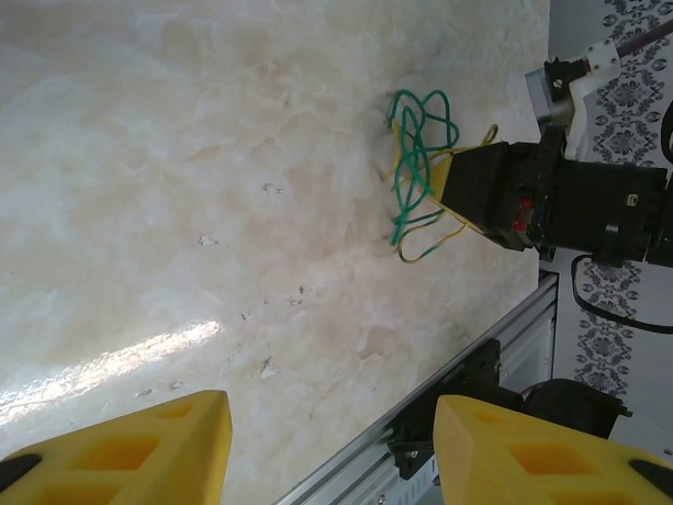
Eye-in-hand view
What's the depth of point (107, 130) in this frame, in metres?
roughly 0.193m
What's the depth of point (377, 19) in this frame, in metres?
roughly 0.307m
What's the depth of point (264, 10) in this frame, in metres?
roughly 0.241m
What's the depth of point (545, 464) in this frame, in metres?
roughly 0.073m
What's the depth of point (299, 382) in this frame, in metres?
roughly 0.301m
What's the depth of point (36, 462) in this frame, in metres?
roughly 0.062m
